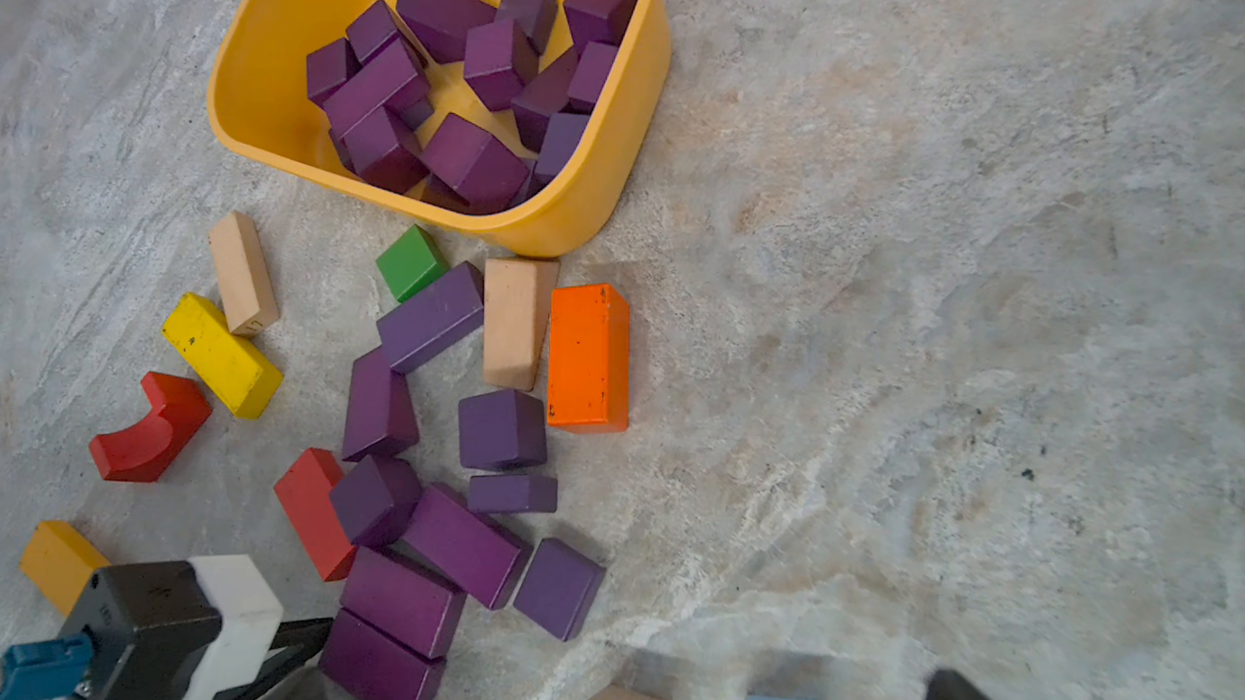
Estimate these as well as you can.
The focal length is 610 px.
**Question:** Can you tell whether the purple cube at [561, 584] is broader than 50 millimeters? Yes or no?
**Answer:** No.

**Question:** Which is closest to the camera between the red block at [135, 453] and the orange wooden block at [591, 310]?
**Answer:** The orange wooden block.

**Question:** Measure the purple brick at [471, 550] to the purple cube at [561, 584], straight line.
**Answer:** About 50 millimeters.

